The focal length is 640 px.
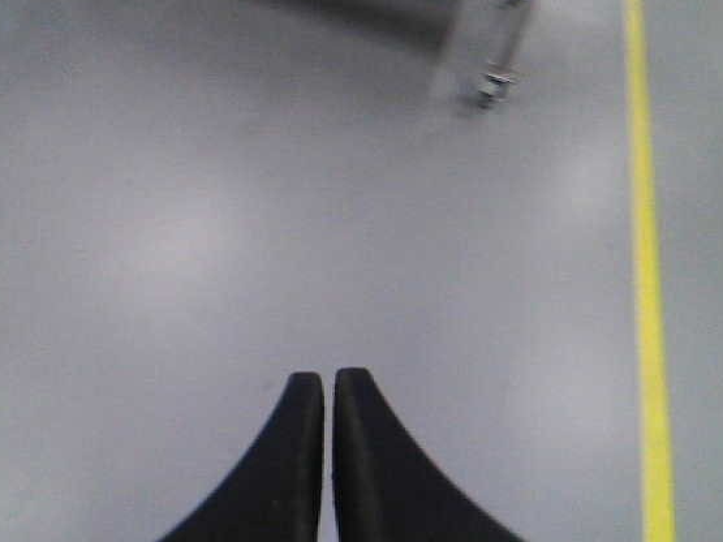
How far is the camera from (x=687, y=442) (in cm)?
136.8

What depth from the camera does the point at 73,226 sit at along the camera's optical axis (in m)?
1.381

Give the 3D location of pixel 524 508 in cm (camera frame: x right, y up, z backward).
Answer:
(29.3, -42.9, -119.9)

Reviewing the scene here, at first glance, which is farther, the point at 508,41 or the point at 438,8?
the point at 438,8

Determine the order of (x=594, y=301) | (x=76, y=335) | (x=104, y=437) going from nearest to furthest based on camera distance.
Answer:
(x=104, y=437) < (x=76, y=335) < (x=594, y=301)

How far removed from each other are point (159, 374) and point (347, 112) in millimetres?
963

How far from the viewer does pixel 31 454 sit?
42.24 inches

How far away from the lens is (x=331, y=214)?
5.131 ft

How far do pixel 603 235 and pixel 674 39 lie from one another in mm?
1278

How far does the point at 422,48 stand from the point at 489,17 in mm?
393

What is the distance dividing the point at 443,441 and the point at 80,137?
111.4 cm

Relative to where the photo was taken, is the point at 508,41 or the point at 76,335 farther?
the point at 508,41

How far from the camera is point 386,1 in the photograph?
2.285m

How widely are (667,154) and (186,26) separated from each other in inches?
60.12

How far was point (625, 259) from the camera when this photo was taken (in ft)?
5.513

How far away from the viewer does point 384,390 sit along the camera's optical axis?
1.290 m

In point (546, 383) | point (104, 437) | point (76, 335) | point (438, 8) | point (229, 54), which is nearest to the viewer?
point (104, 437)

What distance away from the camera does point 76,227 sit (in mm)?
1380

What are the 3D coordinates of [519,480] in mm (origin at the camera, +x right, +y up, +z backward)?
(292, -389, -1233)

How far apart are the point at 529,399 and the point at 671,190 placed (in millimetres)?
928

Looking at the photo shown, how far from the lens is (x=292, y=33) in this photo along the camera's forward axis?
2038 mm

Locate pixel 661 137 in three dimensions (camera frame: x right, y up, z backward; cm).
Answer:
(94.2, 42.3, -208.3)
